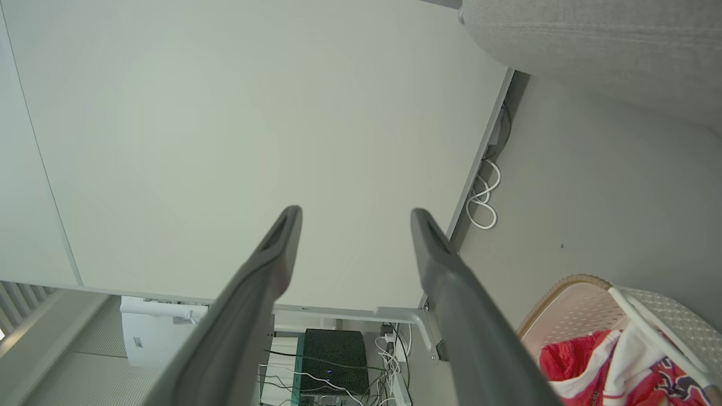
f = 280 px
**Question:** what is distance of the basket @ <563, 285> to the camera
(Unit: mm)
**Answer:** 367 millimeters, roughly.

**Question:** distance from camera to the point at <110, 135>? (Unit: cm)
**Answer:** About 65.5 centimeters from the camera.

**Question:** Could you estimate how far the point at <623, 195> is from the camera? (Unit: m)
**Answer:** Estimated at 0.441 meters.

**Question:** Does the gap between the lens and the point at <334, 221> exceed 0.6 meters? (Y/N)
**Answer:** Y

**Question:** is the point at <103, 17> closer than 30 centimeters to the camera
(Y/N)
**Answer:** N

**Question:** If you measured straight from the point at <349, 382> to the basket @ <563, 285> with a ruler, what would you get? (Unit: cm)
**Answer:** ~187.4 centimeters

